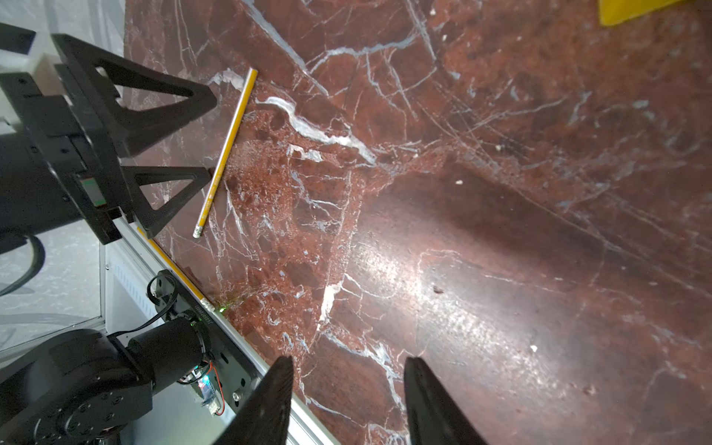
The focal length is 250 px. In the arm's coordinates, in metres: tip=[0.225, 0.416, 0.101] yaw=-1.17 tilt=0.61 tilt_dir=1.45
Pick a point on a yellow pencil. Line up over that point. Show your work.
Yellow pencil: at (250, 76)
Where the gripper would land: (418, 282)
Offset right in the picture: about -0.151 m
Offset up in the picture: about 0.146 m
Picture right, in the arm's axes = (cos(yaw), sin(yaw)) = (cos(-1.17), sin(-1.17)) = (0.390, -0.921)
Picture up, in the arm's axes = (-sin(yaw), cos(yaw)) = (0.921, 0.390)
Move = offset right * picture right + offset up * picture up = -0.151 * (0.390, -0.921) + 0.146 * (0.921, 0.390) = (0.076, 0.196) m
Goal = tip + move = (0.225, 0.416) + (0.076, 0.196) = (0.301, 0.612) m
Distance to move = sqrt(0.076^2 + 0.196^2) = 0.210 m
Lined up before moving (within 0.02 m)? 0.210 >= 0.02, so no
